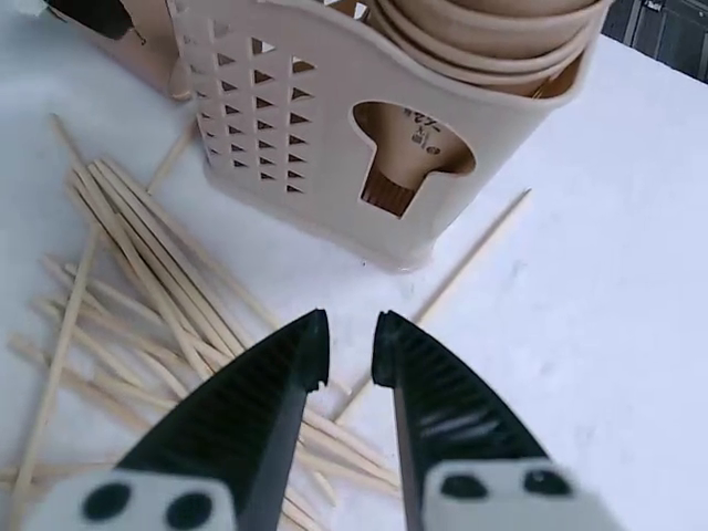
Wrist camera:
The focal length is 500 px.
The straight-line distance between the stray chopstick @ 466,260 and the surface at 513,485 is 234 millimetres.
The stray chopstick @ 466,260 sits 304 millimetres from the camera.
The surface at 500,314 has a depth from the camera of 295 millimetres.
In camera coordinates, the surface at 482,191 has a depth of 322 millimetres.
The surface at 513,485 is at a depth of 76 millimetres.
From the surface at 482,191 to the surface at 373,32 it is 195 millimetres.
